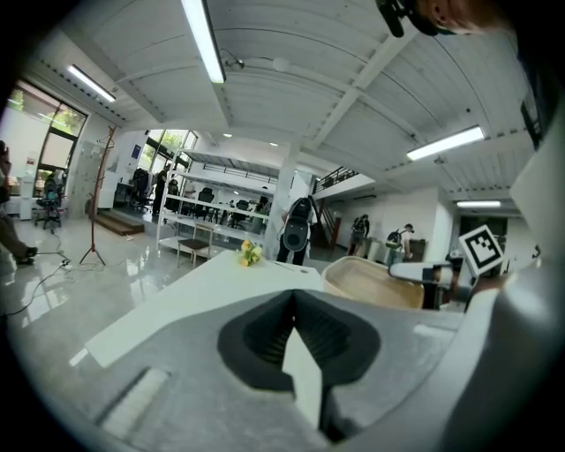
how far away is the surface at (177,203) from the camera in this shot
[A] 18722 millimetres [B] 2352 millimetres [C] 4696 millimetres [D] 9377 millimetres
[B]
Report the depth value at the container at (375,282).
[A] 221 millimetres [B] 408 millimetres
[A]
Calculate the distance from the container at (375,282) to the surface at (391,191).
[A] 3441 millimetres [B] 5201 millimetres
[B]
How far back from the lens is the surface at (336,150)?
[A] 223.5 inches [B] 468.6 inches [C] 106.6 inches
[C]
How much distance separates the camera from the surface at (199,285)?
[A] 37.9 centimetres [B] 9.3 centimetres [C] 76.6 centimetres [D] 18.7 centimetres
[A]
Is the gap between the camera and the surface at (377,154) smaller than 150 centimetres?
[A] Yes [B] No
[B]
